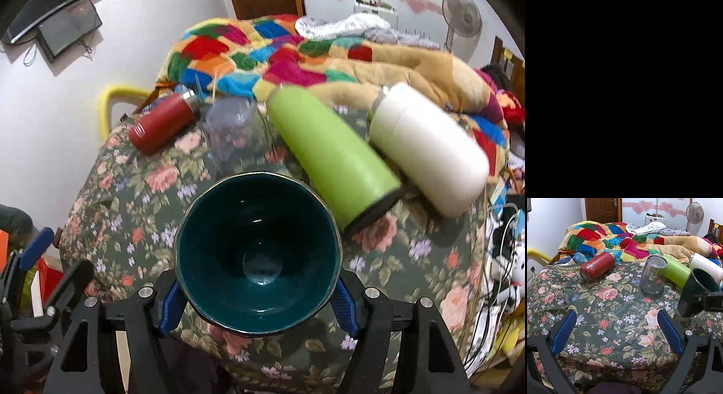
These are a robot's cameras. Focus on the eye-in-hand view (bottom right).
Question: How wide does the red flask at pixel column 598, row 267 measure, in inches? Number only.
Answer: 2.3

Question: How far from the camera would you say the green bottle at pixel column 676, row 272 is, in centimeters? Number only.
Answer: 26.4

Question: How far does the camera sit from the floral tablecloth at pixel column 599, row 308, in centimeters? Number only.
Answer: 25.1

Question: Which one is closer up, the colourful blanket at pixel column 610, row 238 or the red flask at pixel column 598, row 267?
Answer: red flask

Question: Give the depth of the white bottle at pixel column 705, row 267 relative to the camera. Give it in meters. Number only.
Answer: 0.247

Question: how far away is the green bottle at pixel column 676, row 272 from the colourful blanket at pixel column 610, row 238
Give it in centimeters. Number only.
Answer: 72.2

